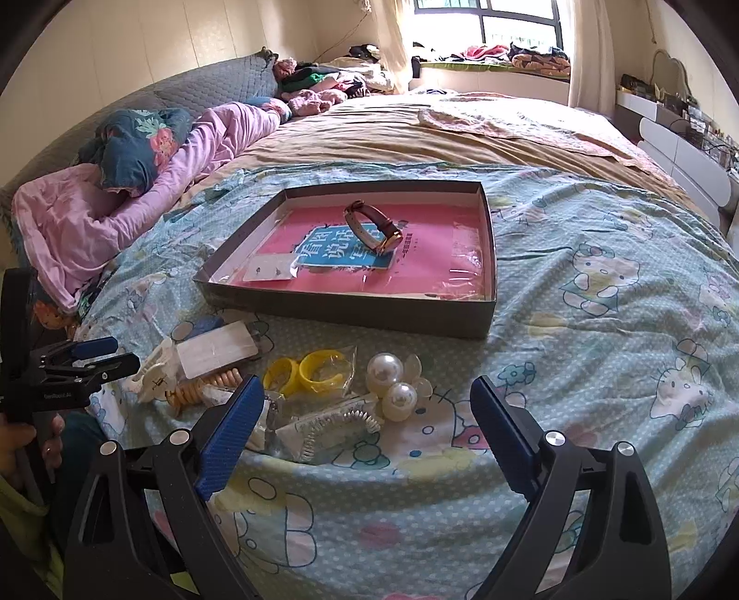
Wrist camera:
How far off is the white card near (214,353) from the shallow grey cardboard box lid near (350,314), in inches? 5 inches
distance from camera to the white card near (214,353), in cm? 22 centimetres
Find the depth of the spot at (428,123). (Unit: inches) 27 inches
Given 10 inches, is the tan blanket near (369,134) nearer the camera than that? no
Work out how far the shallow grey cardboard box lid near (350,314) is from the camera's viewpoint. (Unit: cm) 23 centimetres
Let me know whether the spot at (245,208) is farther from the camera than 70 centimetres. no
